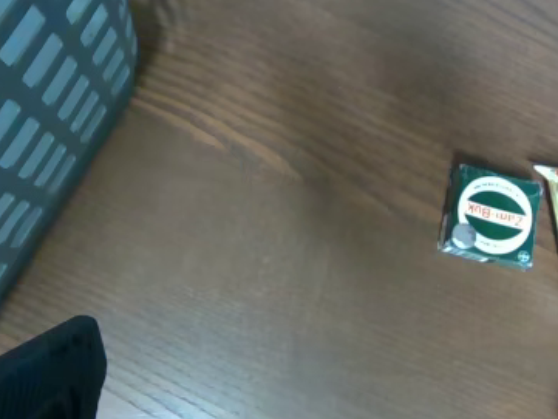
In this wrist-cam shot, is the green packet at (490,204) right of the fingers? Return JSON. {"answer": true}
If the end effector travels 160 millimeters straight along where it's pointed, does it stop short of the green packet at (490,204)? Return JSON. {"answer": true}
